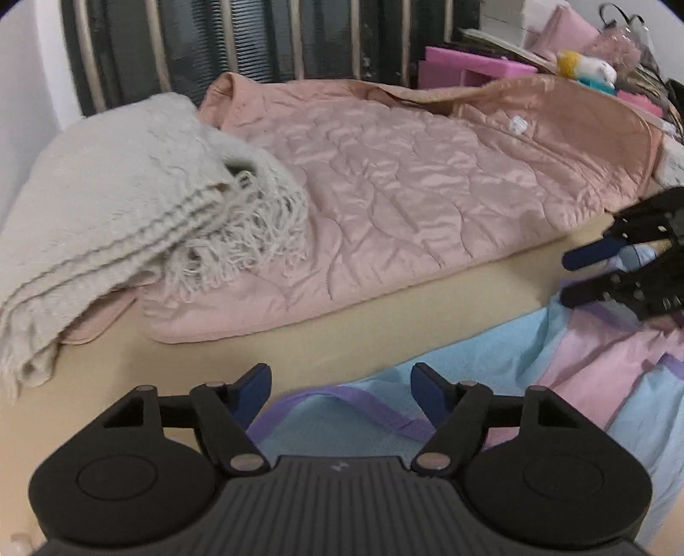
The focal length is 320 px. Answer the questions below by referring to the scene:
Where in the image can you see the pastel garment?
(449, 377)

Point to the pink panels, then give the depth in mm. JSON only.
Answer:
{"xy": [599, 350], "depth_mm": 172}

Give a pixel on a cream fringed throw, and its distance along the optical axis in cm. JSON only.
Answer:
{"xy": [128, 205], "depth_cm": 19.9}

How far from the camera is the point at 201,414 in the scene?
0.252 feet

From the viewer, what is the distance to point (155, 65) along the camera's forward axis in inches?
15.80

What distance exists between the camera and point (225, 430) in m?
0.070

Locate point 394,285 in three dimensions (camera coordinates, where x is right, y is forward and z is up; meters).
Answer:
(0.038, 0.230, 0.004)

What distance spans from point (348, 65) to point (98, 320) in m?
0.690

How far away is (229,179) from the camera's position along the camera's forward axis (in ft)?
0.732

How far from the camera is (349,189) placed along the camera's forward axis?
320mm

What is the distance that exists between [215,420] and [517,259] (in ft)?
0.865

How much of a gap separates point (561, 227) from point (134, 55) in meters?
0.752

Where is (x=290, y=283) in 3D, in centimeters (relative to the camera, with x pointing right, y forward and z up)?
(-3.7, 23.0, 0.5)

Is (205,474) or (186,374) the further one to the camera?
(186,374)

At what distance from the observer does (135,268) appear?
0.204m

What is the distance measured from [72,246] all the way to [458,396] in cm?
26.5

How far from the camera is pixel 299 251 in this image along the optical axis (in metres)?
0.248

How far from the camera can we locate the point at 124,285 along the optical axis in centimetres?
22.5

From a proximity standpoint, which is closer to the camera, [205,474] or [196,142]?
[205,474]
